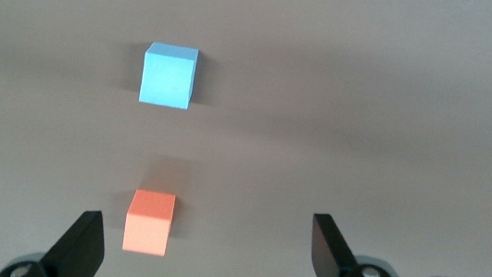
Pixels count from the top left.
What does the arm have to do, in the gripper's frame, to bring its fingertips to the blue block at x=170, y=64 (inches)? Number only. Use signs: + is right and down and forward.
[-2.5, -2.4, 10.4]
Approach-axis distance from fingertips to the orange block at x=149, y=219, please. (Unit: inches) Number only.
12.5
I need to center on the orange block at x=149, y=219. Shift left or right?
left
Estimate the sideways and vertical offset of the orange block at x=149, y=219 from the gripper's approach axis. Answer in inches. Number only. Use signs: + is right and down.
[-4.1, 6.1]
